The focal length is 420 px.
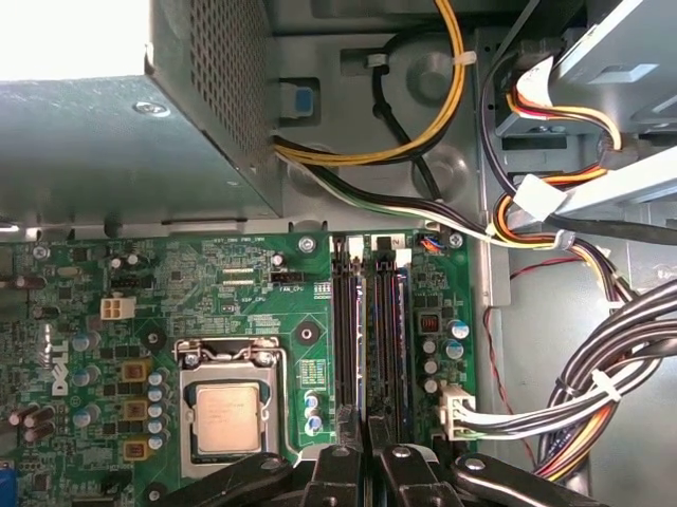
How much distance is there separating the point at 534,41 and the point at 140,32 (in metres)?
0.137

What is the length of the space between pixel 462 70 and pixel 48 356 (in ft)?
0.754

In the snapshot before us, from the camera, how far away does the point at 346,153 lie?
0.218 metres

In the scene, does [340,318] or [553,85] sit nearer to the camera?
[553,85]

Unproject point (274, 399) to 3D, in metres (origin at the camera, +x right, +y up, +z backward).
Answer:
(-0.029, -0.066, -0.197)

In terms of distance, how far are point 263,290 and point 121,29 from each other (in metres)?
0.148

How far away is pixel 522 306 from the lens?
0.217m

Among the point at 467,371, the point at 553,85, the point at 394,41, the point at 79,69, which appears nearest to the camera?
the point at 79,69

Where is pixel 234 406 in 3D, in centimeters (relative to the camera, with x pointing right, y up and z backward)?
(-4.8, -6.9, -19.6)

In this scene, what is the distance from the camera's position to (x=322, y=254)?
206 mm

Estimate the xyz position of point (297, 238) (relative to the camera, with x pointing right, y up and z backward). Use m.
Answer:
(-0.019, 0.010, -0.206)

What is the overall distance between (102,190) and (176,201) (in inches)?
1.09

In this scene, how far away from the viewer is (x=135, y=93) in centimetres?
7.2

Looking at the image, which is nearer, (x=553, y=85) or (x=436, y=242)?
(x=553, y=85)

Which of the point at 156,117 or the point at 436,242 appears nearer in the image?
the point at 156,117

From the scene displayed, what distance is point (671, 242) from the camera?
0.451ft

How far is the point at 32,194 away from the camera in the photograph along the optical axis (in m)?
0.146

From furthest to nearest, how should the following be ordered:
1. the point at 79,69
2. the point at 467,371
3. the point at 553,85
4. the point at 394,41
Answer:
the point at 394,41 → the point at 467,371 → the point at 553,85 → the point at 79,69

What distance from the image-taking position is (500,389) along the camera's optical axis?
0.690 ft

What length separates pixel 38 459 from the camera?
200 mm

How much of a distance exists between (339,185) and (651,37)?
0.124m

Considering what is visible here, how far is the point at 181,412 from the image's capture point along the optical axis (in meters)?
0.196

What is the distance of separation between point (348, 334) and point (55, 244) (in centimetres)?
15.2
